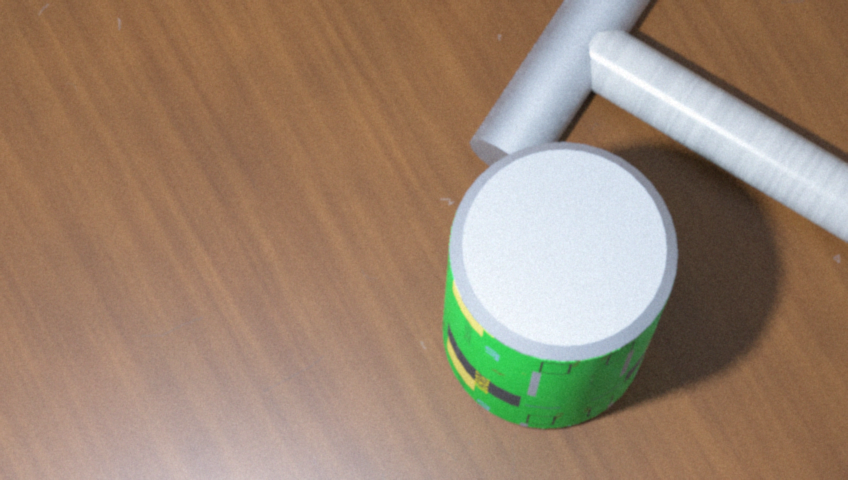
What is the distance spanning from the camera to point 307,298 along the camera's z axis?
0.904 meters

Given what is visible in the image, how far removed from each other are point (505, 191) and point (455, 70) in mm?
138

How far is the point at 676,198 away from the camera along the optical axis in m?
0.917

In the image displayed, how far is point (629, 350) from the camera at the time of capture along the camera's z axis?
2.645 ft

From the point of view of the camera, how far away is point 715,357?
2.952 ft

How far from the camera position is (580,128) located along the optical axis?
924 mm

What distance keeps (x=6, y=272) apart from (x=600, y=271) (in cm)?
23.7

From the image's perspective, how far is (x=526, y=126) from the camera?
89.6cm

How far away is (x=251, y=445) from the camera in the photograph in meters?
0.888

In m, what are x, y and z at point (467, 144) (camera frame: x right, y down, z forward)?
(0.016, -0.036, 0.922)

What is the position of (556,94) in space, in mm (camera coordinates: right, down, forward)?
(48, -53, 901)

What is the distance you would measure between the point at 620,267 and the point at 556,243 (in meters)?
0.022

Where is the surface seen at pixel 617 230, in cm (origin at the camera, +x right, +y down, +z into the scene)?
(6.3, -0.3, 79.8)

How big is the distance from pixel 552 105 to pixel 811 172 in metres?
0.097

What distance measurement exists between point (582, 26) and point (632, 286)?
0.487 feet

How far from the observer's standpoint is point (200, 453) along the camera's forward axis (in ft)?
2.909

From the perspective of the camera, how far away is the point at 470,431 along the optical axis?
0.891 metres

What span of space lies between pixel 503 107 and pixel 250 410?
0.144 meters
